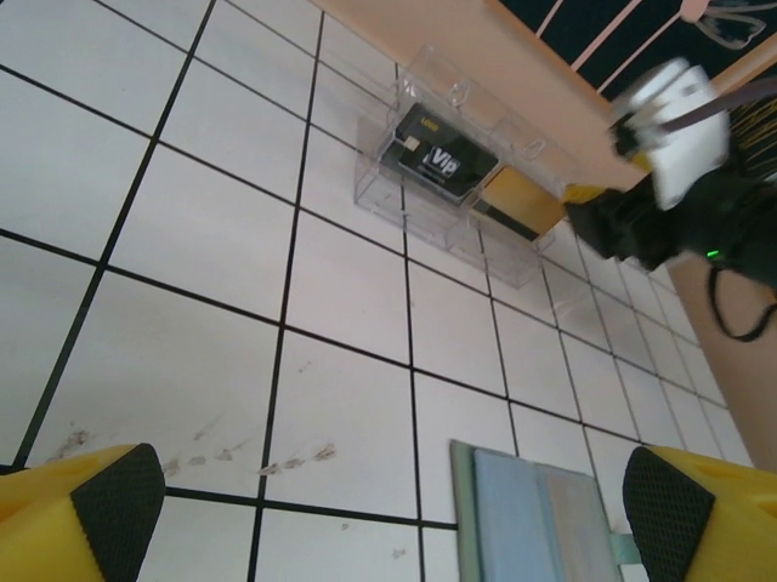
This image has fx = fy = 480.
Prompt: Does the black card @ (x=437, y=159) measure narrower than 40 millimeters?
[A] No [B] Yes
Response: [A]

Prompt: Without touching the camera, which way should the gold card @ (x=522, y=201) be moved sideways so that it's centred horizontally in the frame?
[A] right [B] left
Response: [B]

